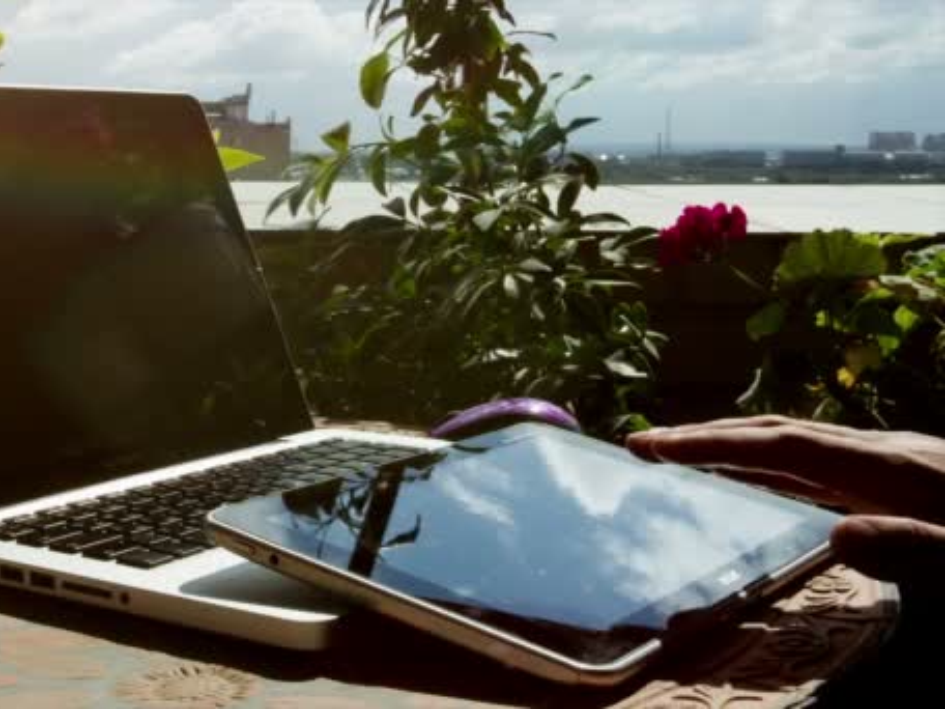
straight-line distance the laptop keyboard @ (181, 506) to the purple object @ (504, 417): 8.1 in
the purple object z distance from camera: 39.7 in
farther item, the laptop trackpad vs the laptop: the laptop
